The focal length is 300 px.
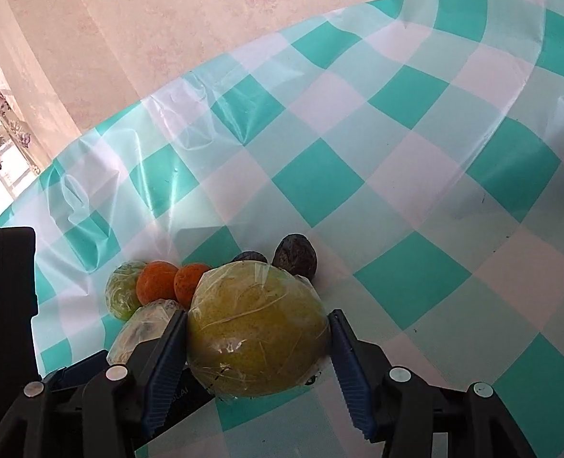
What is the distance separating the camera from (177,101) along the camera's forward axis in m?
0.27

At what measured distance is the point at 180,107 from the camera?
10.68 inches

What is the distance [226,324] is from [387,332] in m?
0.09

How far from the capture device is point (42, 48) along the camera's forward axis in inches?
19.15

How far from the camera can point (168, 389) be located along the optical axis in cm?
7.9

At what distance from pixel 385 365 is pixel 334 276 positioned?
11.4 centimetres

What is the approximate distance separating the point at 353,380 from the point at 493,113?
0.20 meters

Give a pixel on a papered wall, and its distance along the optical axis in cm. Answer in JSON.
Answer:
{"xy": [160, 21], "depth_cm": 57.2}

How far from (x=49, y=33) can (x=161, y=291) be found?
2.839ft

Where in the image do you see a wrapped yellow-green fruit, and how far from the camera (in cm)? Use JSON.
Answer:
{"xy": [256, 328], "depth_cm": 9.6}

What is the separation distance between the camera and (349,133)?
0.776 feet

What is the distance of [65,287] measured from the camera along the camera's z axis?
0.882 feet

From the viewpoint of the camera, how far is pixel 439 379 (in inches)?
4.44

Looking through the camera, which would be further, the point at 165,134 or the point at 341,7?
the point at 341,7

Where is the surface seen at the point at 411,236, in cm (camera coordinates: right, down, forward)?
(9.0, 0.4, 19.1)

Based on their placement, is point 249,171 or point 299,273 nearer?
point 299,273

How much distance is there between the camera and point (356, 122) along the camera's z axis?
0.24 meters

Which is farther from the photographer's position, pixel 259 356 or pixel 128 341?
pixel 128 341

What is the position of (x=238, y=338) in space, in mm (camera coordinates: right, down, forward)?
(-14, 37, 95)

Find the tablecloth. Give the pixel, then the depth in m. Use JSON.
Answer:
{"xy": [448, 213], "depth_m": 0.182}
